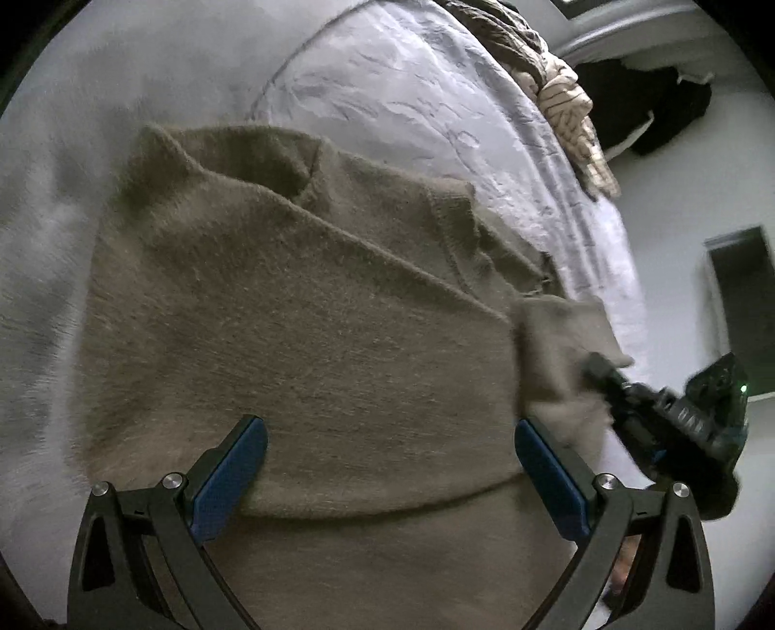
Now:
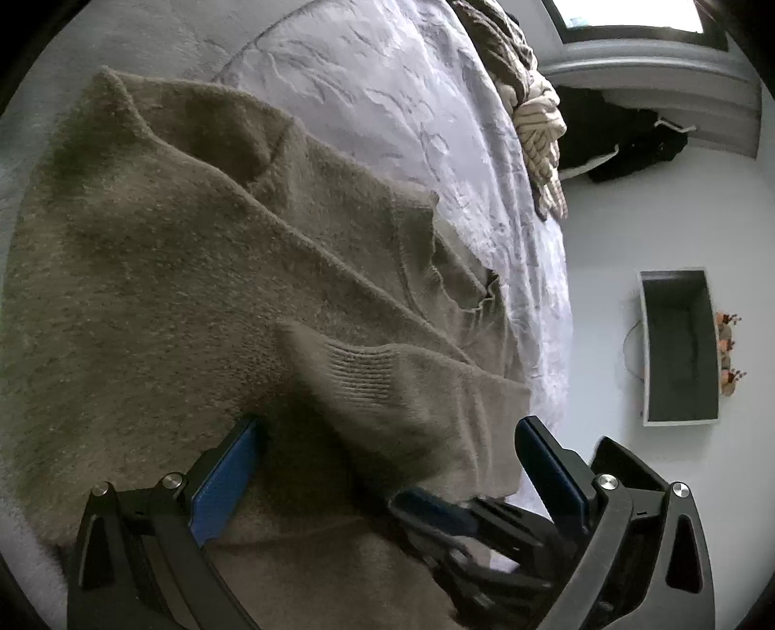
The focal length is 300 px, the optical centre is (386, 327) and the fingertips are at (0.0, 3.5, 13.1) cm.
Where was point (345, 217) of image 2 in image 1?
[387, 216]
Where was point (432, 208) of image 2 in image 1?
[469, 197]
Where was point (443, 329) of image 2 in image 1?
[502, 310]
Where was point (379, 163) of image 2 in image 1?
[412, 166]
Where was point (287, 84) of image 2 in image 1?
[311, 111]
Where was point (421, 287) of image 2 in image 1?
[473, 272]
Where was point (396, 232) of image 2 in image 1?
[438, 223]
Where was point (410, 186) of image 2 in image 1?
[445, 181]
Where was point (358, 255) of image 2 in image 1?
[406, 247]
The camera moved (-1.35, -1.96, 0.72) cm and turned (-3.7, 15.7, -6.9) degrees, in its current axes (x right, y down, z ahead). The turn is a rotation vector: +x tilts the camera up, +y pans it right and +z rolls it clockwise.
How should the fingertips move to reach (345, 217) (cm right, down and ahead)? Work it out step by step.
In image 1: (387, 216)
Lens distortion: small
Without the rotation = (387, 216) rotated by (3.7, -15.7, 6.9) degrees = (317, 185)
Shift in y = 185 - 217 = -32 px
Pixels from centre = 185 - 327 = -142 px
Depth = (focal length * move down - pixels from centre * move ahead) / shift = (300 * (-1.96) - (-142) * 0.72) / (-32) = (-588 - (-102.24)) / (-32) = -485.76 / (-32) = 15.2 cm
Right of the camera ~ -2.2 cm
Down from the camera ~ -5.9 cm
Offset = (right, down, depth) - fingertips = (-2.2, -5.9, 15.2) - (0.0, 3.5, 13.1) = (-2.2, -9.4, 2.1) cm
Between the fingers? no
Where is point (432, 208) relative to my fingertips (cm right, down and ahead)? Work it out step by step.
In image 1: (469, 197)
Lens distortion: too large to triangulate
Depth by eye ~ 19.0 cm
Right of the camera ~ 3.1 cm
Down from the camera ~ -8.1 cm
Offset = (right, down, depth) - fingertips = (3.1, -8.1, 19.0) - (0.0, 3.5, 13.1) = (3.1, -11.6, 5.9) cm
Between the fingers? no
